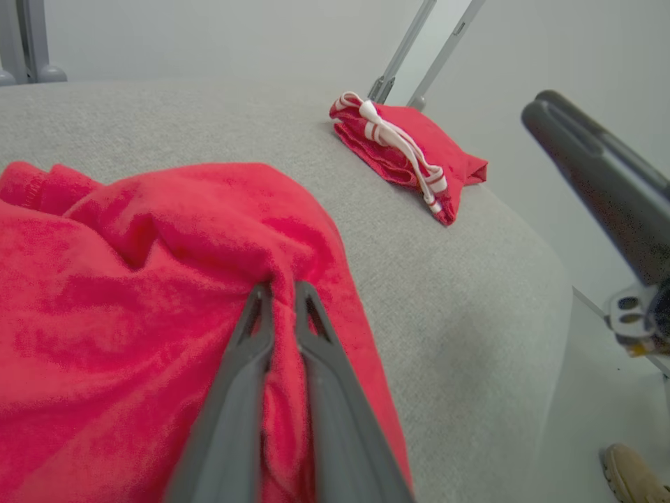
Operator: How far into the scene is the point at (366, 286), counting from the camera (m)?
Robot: The point at (366, 286) sits about 0.257m away.
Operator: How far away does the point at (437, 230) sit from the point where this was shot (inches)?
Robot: 14.2in or so.
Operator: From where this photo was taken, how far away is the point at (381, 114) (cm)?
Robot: Looks like 41.6cm.
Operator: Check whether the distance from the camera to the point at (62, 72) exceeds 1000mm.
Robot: no
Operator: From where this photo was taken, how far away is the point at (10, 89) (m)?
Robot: Maybe 0.236m.
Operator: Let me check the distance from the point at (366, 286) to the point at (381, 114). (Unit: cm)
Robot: About 24.7cm.
